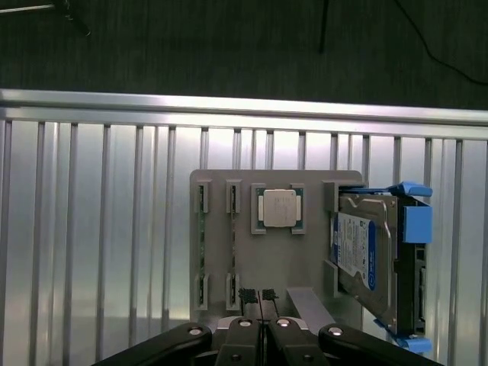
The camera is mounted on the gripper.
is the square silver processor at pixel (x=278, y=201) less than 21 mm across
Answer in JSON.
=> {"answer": false}
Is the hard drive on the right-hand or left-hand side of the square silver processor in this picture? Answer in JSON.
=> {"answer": "right"}
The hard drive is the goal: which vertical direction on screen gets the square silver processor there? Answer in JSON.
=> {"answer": "down"}
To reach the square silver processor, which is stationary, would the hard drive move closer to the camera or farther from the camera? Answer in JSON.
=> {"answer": "farther"}
